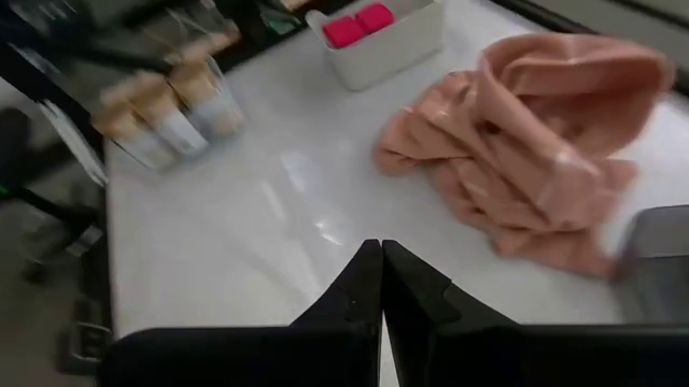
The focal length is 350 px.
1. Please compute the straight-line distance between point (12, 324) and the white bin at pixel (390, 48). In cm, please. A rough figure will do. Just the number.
209
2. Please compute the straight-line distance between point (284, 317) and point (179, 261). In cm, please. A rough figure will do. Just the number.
18
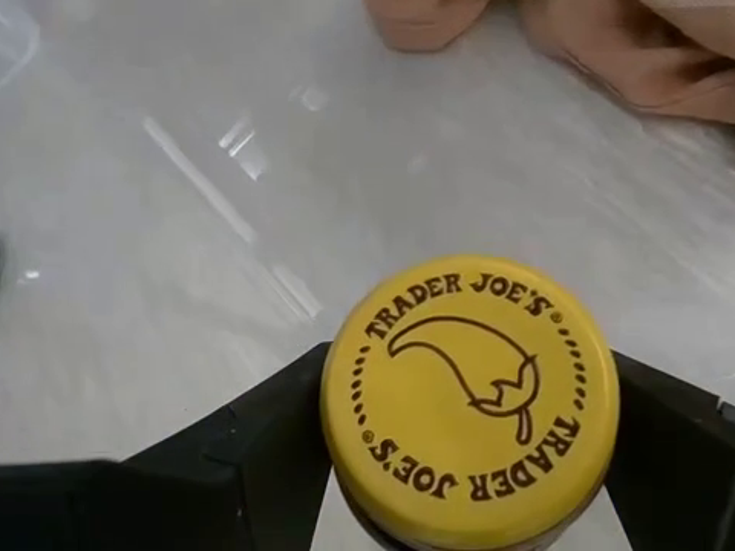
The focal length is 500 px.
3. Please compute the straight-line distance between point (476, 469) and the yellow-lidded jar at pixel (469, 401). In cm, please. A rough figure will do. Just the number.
1
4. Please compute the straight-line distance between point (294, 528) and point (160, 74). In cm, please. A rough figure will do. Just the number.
30
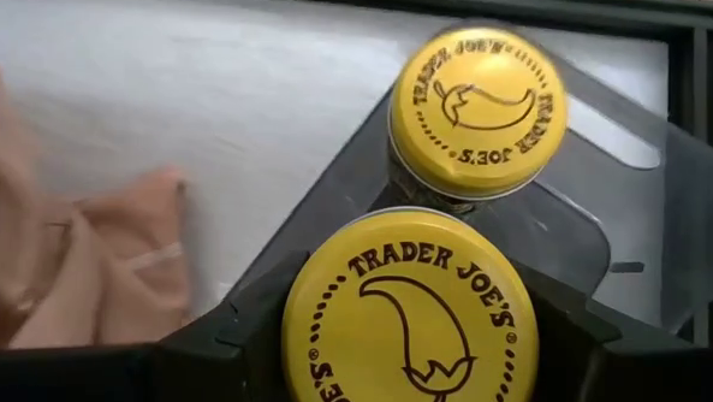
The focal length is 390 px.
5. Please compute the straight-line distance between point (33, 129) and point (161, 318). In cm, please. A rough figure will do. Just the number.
15
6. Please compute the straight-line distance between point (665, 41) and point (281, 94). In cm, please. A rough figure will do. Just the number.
23
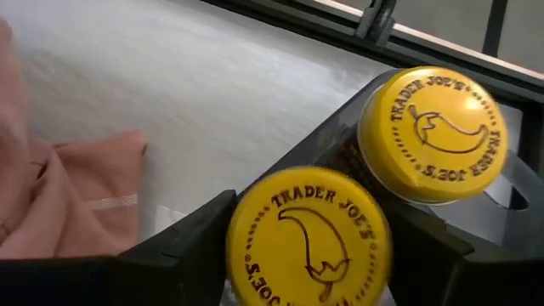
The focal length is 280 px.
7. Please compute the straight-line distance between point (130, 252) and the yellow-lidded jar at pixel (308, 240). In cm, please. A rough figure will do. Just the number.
4
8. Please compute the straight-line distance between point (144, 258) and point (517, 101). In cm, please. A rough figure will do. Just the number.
28
